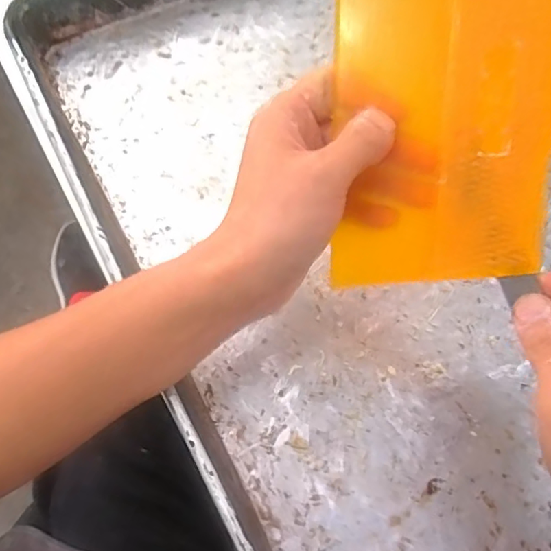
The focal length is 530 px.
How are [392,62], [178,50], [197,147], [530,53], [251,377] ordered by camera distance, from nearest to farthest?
1. [530,53]
2. [392,62]
3. [251,377]
4. [197,147]
5. [178,50]

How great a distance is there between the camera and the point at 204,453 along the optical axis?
11.60 inches

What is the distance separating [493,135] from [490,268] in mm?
66

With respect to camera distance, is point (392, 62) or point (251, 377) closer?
point (392, 62)

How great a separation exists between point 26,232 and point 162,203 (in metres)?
1.156

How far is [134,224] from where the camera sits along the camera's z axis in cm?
41.7

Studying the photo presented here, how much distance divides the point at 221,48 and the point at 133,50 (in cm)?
7.8

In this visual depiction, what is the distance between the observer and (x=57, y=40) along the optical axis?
489mm

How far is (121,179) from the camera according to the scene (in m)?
0.433

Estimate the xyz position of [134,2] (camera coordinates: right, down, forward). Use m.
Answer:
(-0.125, -0.237, 0.509)

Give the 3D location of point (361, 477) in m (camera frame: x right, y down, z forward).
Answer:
(0.056, 0.132, 0.327)

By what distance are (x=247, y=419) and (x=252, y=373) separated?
0.033 meters

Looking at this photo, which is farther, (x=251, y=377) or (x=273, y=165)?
(x=251, y=377)

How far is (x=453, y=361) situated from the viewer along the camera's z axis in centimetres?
36.7

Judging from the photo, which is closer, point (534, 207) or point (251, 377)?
point (534, 207)

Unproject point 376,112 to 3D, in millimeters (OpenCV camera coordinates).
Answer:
(52, -83, 290)

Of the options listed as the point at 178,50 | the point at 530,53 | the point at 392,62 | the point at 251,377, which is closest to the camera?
the point at 530,53

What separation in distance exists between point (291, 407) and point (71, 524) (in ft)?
0.731

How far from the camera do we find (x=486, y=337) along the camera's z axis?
37.6cm

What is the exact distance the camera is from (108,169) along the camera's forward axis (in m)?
0.438

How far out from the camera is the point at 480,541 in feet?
1.019

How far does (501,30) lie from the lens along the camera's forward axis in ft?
0.881

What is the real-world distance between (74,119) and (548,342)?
395 millimetres
